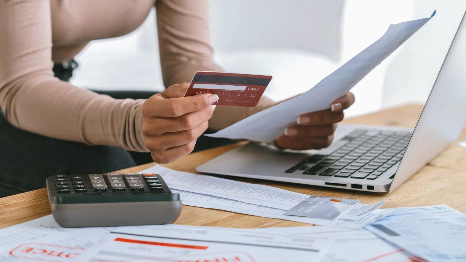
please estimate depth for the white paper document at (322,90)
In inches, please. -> Estimated at 34.8 in.
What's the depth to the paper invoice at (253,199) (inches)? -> That's 32.6 in.
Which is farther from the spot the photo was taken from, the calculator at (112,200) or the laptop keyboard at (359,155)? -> I think the laptop keyboard.
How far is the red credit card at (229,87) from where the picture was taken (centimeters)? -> Maybe 81.2 cm.
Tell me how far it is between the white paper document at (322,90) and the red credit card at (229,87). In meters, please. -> approx 0.133 m
